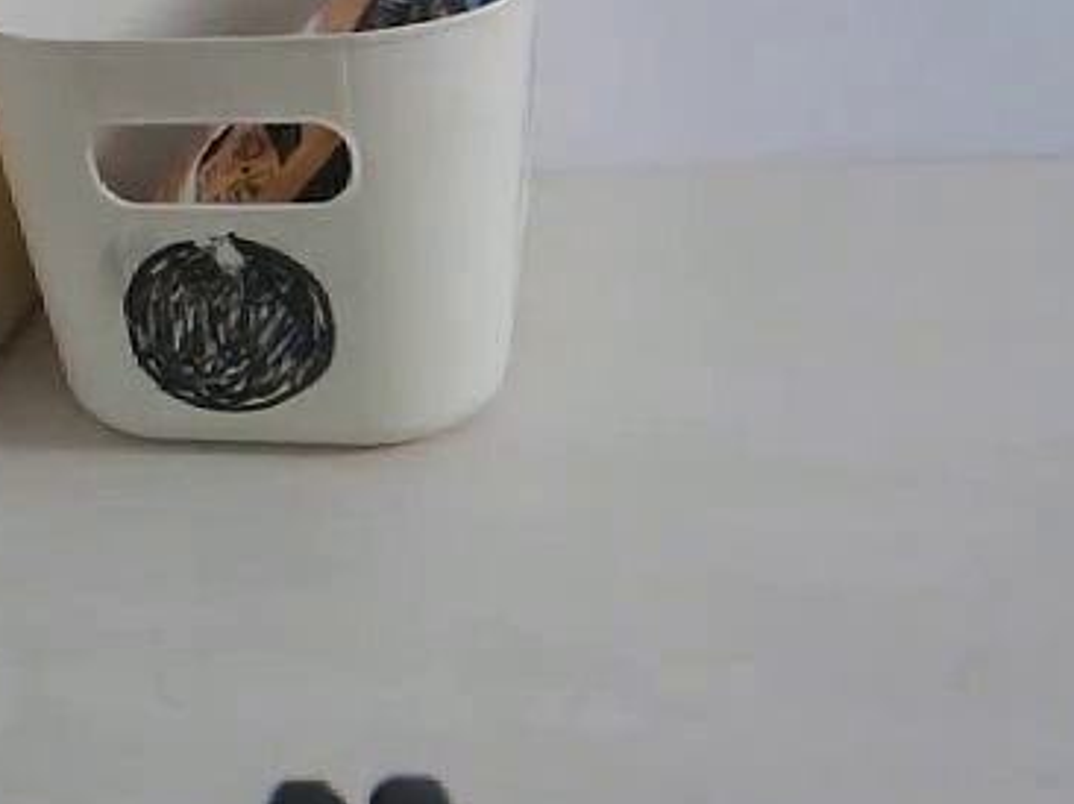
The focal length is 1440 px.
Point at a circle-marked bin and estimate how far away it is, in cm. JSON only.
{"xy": [139, 10], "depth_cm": 59.4}
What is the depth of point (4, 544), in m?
0.457
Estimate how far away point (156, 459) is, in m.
0.492
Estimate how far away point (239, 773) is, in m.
0.369
